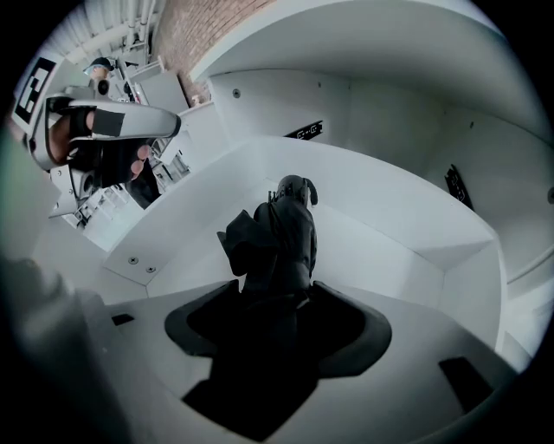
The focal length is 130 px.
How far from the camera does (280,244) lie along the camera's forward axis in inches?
3.76

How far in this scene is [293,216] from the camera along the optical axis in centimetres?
10.3

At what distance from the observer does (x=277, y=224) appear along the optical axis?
0.101 meters

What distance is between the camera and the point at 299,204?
4.27 inches

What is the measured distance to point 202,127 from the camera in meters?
0.527

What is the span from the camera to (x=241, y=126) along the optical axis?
0.588 meters

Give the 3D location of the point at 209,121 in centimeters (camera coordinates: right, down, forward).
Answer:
(-34.7, -50.4, 53.6)

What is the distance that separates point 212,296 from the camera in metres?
0.071

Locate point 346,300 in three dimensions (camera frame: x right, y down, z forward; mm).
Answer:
(42, 48, 66)

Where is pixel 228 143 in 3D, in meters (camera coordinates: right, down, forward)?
(-0.283, -0.447, 0.678)

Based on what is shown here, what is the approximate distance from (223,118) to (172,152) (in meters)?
0.748

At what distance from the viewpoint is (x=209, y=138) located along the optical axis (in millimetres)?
590

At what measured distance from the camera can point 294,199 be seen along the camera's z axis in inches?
4.37
